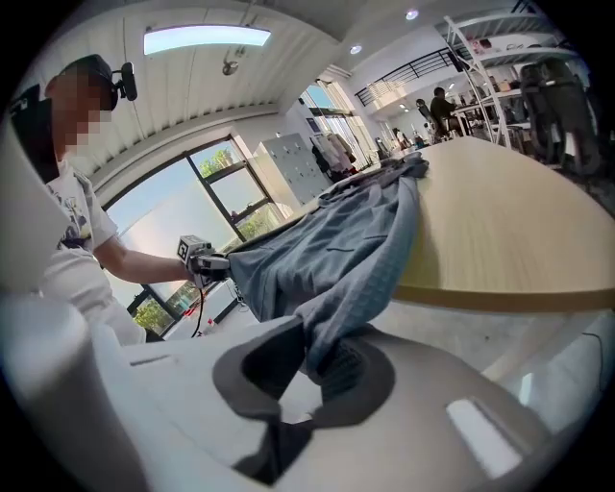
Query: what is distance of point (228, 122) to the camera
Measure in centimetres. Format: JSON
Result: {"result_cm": 196}
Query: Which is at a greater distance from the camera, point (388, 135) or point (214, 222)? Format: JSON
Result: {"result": "point (388, 135)"}
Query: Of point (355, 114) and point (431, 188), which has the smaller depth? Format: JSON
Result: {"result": "point (431, 188)"}
